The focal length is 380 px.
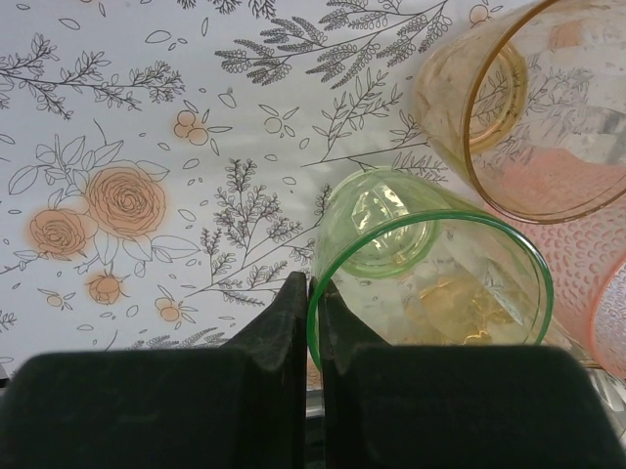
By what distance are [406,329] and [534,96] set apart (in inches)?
5.37

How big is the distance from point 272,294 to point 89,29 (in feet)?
0.520

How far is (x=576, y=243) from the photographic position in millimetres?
136

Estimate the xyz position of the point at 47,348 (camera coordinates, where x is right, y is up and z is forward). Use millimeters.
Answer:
(-160, -69, 231)

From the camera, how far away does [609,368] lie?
141 millimetres

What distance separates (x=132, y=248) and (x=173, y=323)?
54 mm

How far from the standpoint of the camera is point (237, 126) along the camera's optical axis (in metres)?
0.187

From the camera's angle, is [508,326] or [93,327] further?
[93,327]

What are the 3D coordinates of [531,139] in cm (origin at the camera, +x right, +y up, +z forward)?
(11.9, 5.2, 20.3)

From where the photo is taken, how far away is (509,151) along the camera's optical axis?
205 millimetres

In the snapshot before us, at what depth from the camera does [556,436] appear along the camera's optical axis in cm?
2.9

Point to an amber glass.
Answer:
[547, 107]

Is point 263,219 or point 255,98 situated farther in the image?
point 263,219

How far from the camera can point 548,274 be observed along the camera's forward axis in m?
0.132

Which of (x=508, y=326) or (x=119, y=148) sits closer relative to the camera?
(x=508, y=326)

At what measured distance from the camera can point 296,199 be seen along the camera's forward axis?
206 millimetres

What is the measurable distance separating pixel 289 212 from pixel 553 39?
15.5 centimetres

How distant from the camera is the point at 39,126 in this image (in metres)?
0.179

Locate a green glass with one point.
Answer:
(430, 284)
